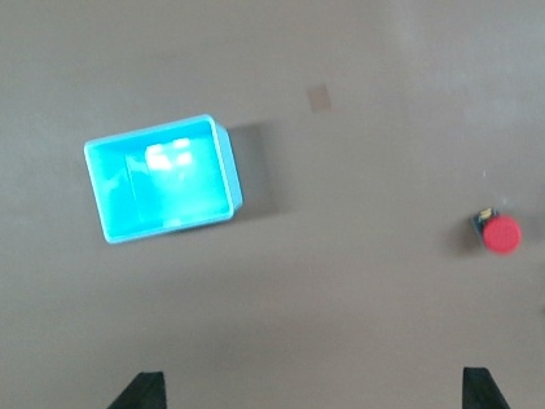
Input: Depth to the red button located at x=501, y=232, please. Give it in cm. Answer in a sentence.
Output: The red button located at x=501, y=232 sits 51.0 centimeters from the camera.
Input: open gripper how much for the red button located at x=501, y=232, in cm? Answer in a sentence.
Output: The breadth of the red button located at x=501, y=232 is about 3.8 centimeters.
